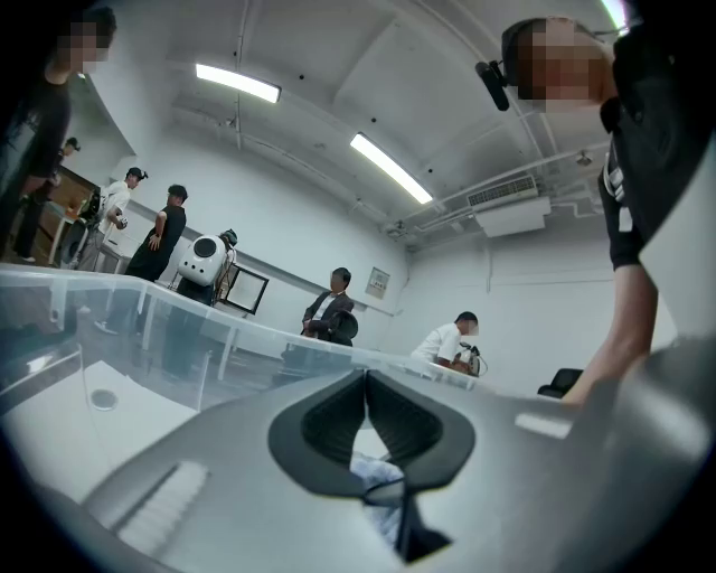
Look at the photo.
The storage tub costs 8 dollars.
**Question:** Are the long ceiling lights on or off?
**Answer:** The long ceiling lights are on.

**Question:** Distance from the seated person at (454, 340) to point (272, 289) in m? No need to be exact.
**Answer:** 2.5 meters

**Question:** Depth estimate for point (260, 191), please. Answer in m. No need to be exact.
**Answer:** 2.3 meters

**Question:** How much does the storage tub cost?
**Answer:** The storage tub costs 8 dollars.

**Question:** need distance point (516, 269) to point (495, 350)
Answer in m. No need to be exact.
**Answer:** 1.1 meters

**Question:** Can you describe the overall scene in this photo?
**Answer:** A wide, fisheye view shows a white-walled room with several people standing or sitting around. A dark two-part gripper is in the foreground by a clear plastic surface, and a person in a dark top stands close by on the right. Long bright lights are fixed to the ceiling.

